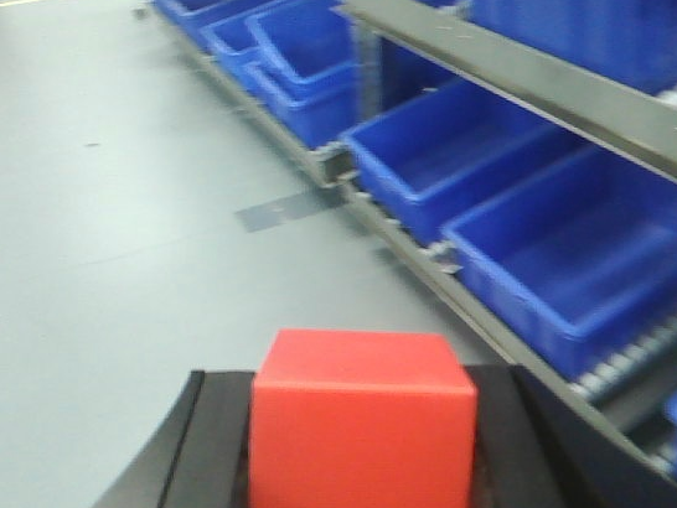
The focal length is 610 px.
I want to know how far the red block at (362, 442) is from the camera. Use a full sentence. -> The distance between the lens and the red block at (362, 442) is 9 cm.
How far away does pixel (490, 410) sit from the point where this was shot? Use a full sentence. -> From the lens, pixel (490, 410) is about 10 cm away.
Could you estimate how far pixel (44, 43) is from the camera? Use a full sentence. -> By my estimate, pixel (44, 43) is 346 cm from the camera.
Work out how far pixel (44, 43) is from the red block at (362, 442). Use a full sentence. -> The distance from pixel (44, 43) to the red block at (362, 442) is 392 cm.
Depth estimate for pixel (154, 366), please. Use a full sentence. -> Pixel (154, 366) lies at roughly 141 cm from the camera.
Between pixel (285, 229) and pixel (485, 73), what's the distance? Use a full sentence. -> A straight line from pixel (285, 229) to pixel (485, 73) would be 90 cm long.
